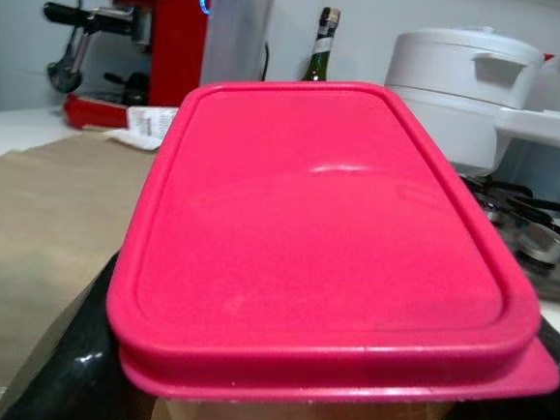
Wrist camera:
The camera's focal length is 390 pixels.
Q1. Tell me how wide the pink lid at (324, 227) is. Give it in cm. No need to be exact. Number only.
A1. 6

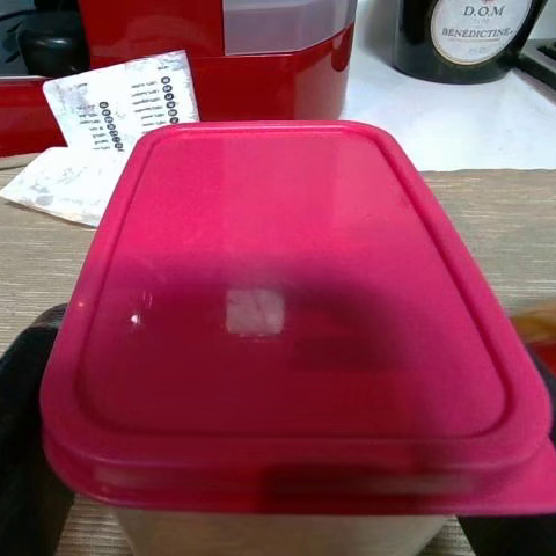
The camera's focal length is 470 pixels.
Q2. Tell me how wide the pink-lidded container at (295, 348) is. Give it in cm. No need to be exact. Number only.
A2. 6

